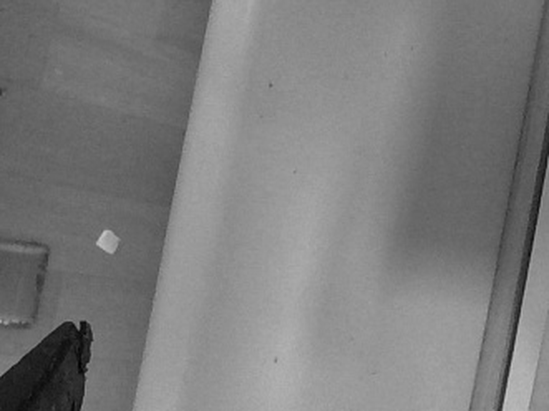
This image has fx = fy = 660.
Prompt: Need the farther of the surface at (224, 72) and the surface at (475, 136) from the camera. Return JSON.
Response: {"estimate": "surface at (475, 136)"}

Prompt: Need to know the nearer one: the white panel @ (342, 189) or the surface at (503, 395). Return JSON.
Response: {"estimate": "white panel @ (342, 189)"}

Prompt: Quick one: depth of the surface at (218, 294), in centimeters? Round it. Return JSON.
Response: {"estimate_cm": 24}

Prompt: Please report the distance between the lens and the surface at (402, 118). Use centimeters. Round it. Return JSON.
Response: {"estimate_cm": 27}

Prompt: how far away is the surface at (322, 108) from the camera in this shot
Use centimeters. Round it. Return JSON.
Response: {"estimate_cm": 25}

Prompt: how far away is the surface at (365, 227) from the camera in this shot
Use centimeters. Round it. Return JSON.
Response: {"estimate_cm": 27}

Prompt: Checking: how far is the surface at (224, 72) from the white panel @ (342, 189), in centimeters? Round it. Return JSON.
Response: {"estimate_cm": 7}

